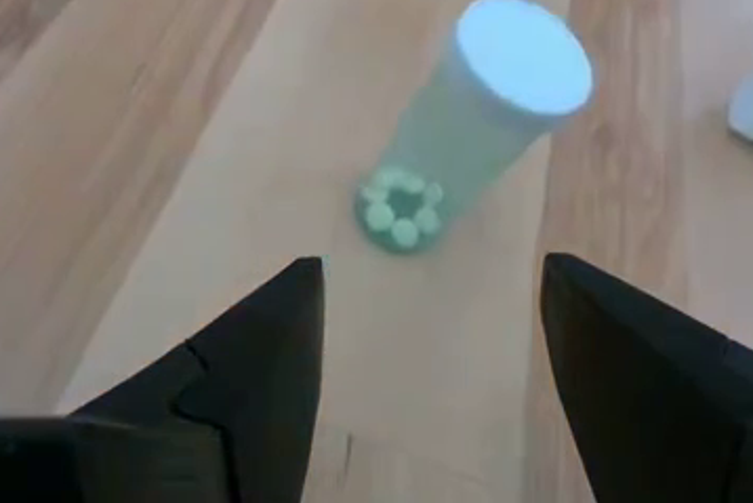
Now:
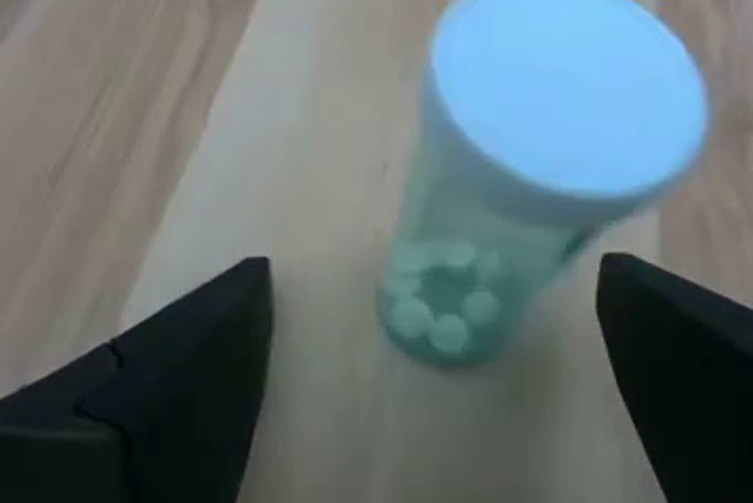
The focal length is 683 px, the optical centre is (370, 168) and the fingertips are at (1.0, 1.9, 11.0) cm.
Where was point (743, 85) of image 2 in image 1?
[611, 114]
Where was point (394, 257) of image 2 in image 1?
[373, 175]
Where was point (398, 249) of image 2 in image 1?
[377, 170]
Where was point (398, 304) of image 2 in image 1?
[371, 206]
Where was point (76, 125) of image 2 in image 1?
[148, 44]
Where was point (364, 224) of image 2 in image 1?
[352, 155]
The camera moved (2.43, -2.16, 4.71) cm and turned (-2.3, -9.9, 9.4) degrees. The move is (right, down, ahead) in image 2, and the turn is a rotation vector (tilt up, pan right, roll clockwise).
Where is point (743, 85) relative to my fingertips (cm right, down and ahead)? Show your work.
In image 1: (611, 114)
Lens distortion: small
Without the rotation = (611, 114) rotated by (2.3, 9.9, -9.4) degrees = (739, 29)
Parallax in y = 29 - 85 = -56 px
Pixels from centre = 29 - 168 = -139 px
Depth = (focal length · move down - pixels from centre · move ahead) / parallax = (683 · (-2.16) - (-139) · 4.71) / (-56) = (-1475.28 - (-654.69)) / (-56) = -820.59 / (-56) = 14.7 cm
Right of the camera = (x - centre x) · depth / focal length = (743 - 370) · 14.7 / 683 = 8.0 cm
Down from the camera = (y - centre y) · depth / focal length = (85 - 168) · 14.7 / 683 = -1.8 cm
From the fingertips = (right, down, depth) - fingertips = (8.0, -1.8, 14.7) - (1.0, 1.9, 11.0) = (7.0, -3.7, 3.7) cm
Between the fingers? no
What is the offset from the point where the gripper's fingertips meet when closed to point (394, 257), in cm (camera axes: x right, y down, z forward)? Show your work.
In image 1: (373, 175)
Lens distortion: small
Without the rotation = (373, 175) rotated by (2.3, 9.9, -9.4) degrees = (491, 137)
Parallax in y = 137 - 257 = -120 px
Pixels from centre = 137 - 168 = -31 px
Depth = (focal length · move down - pixels from centre · move ahead) / parallax = (683 · (-2.16) - (-31) · 4.71) / (-120) = (-1475.28 - (-146.01)) / (-120) = -1329.27 / (-120) = 11.1 cm
Right of the camera = (x - centre x) · depth / focal length = (394 - 370) · 11.1 / 683 = 0.4 cm
Down from the camera = (y - centre y) · depth / focal length = (257 - 168) · 11.1 / 683 = 1.4 cm
From the fingertips = (right, down, depth) - fingertips = (0.4, 1.4, 11.1) - (1.0, 1.9, 11.0) = (-0.6, -0.5, 0.1) cm
Between the fingers? yes
